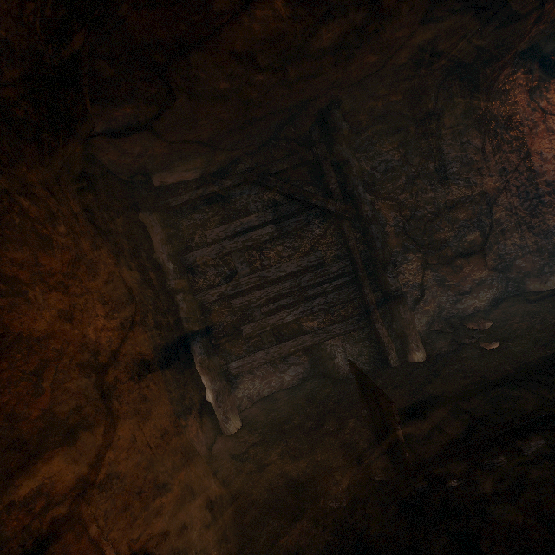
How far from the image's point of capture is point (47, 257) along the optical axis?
6.40 ft

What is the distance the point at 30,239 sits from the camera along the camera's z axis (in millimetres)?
1849

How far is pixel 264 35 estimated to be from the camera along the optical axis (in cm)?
271

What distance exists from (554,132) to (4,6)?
27.1 feet

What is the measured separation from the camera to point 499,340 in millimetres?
4660

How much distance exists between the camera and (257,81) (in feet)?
10.9

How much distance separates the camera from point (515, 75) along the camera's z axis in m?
5.27

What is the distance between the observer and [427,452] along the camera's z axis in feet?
8.27

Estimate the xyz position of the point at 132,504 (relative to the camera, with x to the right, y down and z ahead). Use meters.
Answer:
(-1.09, 1.70, 2.08)

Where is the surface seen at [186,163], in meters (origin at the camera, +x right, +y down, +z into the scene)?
(-1.56, -1.96, 4.78)

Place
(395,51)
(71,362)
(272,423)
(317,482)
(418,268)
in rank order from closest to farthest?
(71,362) < (317,482) < (395,51) < (272,423) < (418,268)

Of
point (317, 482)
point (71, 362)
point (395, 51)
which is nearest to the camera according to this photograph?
point (71, 362)

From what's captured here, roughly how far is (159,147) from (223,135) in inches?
37.5

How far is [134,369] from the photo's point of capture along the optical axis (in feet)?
8.53

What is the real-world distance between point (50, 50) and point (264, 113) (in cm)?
267

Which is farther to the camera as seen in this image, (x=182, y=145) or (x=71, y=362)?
(x=182, y=145)

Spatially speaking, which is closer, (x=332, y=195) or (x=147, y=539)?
(x=147, y=539)

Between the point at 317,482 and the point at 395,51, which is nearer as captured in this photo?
the point at 317,482

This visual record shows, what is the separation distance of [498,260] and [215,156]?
6233 mm

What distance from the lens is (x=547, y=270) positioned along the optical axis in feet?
19.2

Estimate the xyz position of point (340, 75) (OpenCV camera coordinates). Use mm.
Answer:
(840, -2705, 3707)

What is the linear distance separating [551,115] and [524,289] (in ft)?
11.5

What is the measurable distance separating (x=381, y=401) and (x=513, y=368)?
204 cm
